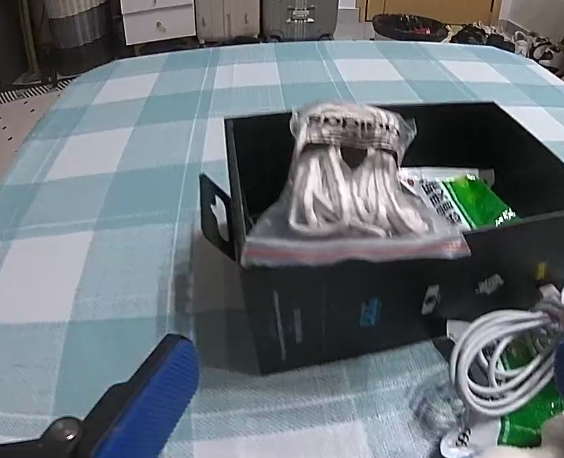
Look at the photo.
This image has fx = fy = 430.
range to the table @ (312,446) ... 6.6 inches
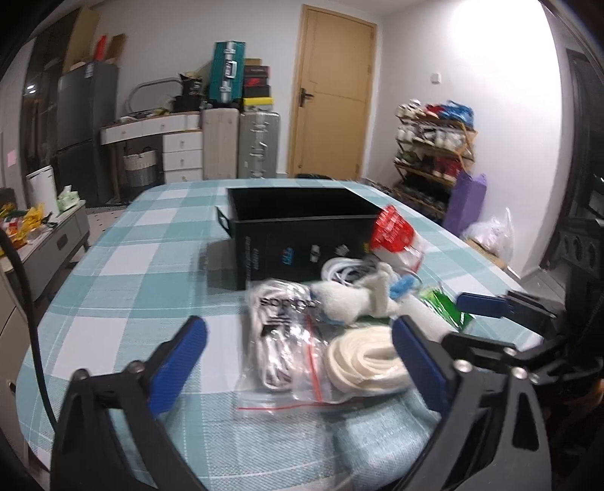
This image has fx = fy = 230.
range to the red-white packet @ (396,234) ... 8.3 inches
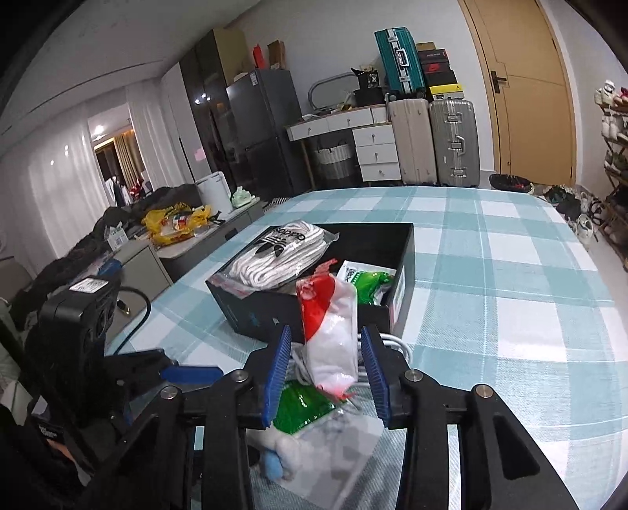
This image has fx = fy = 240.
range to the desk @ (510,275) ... 8.8 inches
